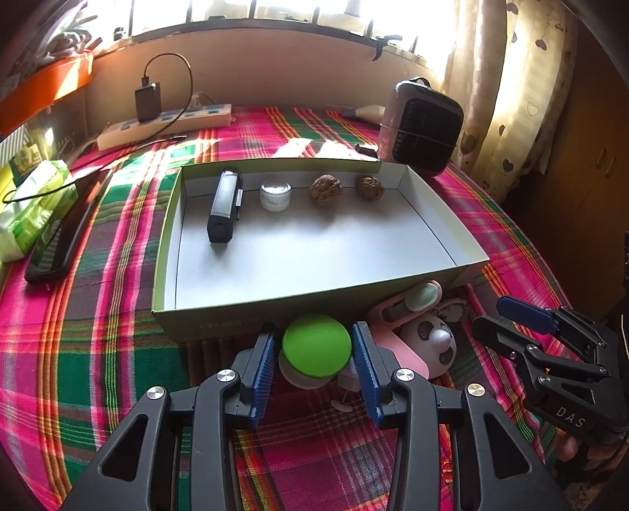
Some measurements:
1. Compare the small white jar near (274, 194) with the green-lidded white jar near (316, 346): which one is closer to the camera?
the green-lidded white jar
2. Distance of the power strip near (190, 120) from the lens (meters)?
0.298 meters
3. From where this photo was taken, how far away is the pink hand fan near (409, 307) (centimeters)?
13.4 centimeters
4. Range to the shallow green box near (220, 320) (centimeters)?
11.4 centimeters
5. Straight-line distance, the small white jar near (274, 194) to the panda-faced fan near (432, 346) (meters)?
0.163 meters
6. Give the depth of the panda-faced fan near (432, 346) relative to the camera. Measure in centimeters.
12.7 centimeters
